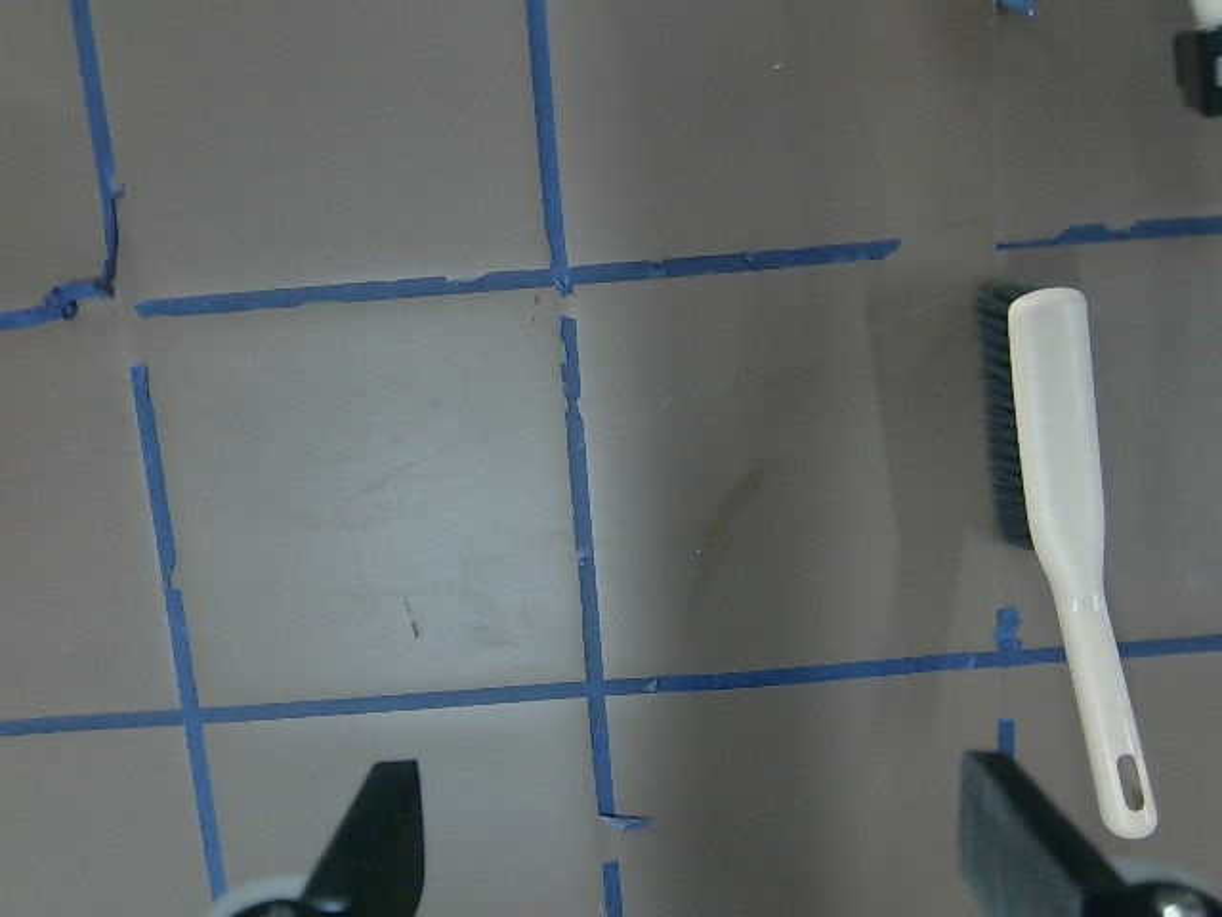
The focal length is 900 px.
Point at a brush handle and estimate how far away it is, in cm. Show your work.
Position in the image: (1051, 335)
Opposite edges: (1039, 290), (1114, 831)
Span in pixels = √((1114 - 1039)² + (831 - 290)²) = 546 px
Physical span ≈ 27.7 cm
Distance from the camera = focal length × physical span / span in pixels = 900 × 27.7 / 546 = 45.7 cm
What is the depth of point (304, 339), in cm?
49.0
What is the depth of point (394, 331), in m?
0.489
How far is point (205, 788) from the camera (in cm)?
54.7
